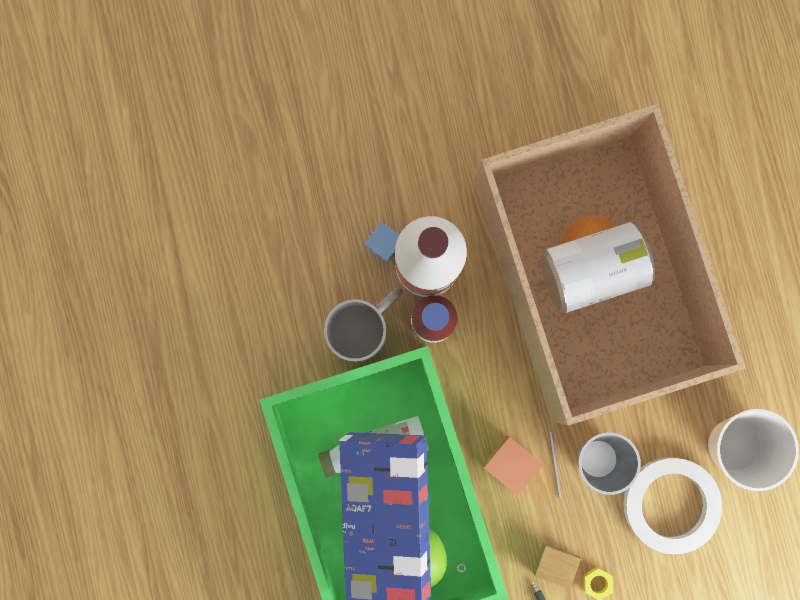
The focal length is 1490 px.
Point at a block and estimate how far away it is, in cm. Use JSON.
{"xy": [382, 242], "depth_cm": 173.3}
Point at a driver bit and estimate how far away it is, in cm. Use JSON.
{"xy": [555, 464], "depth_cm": 174.9}
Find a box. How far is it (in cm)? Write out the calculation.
Location: (385, 516)
Edges: (342, 517), (428, 514)
Size in pixels = √((428 - 342)² + (517 - 514)²) = 86 px
Actual size ≈ 9.6 cm
Distance = focal length × actual size / size in pixels = 1490 × 9.6 / 86 = 166.3 cm
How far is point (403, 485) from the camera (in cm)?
161.7
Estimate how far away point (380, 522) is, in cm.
163.2
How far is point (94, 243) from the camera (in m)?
1.766
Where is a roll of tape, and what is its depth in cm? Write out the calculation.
Location: (704, 522)
Edges: (647, 545), (699, 466)
Size in pixels = √((699 - 647)² + (545 - 466)²) = 95 px
Actual size ≈ 11.0 cm
Distance = focal length × actual size / size in pixels = 1490 × 11.0 / 95 = 172.5 cm
